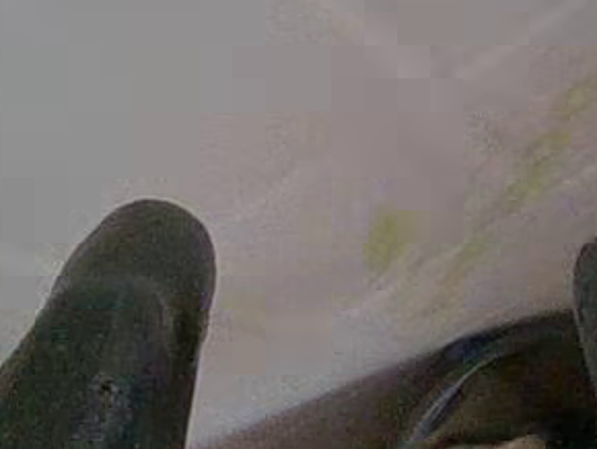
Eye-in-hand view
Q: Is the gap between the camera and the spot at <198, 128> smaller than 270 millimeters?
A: Yes
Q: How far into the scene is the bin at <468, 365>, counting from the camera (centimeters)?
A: Looks like 41.9 centimeters.
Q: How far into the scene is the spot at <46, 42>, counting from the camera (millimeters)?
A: That's 163 millimeters.
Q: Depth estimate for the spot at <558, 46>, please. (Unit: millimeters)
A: 224 millimeters, roughly.
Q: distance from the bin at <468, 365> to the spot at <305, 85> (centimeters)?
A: Close to 25.5 centimeters.
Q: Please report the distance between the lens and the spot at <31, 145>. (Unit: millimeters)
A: Approximately 187 millimeters.
